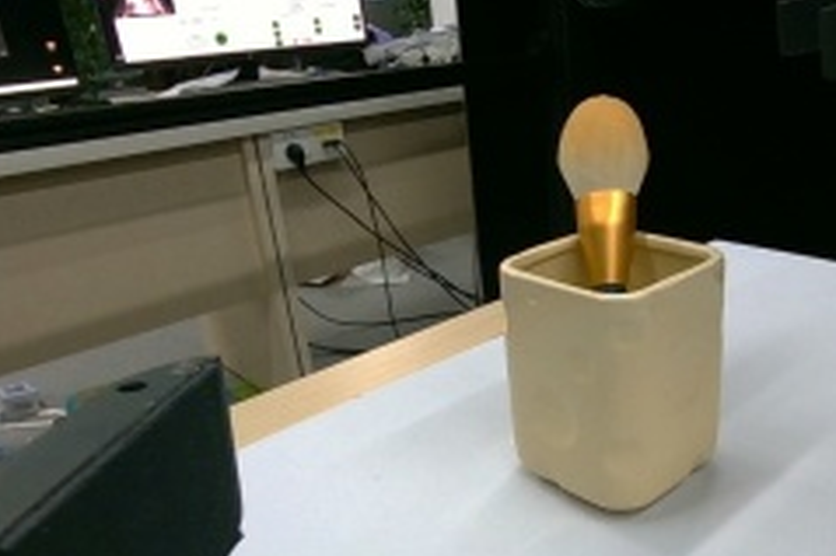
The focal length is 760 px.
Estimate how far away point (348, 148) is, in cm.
160.1
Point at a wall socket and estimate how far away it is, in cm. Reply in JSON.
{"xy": [313, 134], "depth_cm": 153.8}
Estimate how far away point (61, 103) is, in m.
1.548
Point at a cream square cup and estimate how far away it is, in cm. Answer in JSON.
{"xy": [613, 354], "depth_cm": 30.4}
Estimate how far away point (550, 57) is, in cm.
137.7
